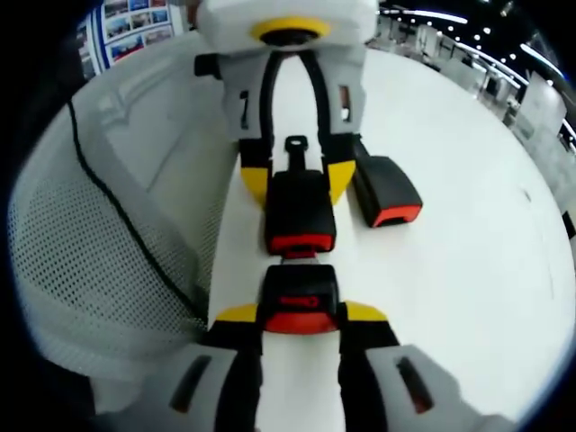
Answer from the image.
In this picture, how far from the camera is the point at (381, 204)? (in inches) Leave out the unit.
5.4
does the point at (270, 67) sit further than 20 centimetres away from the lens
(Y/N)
N
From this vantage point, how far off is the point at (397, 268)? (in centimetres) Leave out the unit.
14.1
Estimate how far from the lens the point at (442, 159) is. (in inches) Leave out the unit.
8.4
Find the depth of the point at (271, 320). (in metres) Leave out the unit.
0.108
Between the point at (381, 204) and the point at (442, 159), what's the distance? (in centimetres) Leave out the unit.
19.1
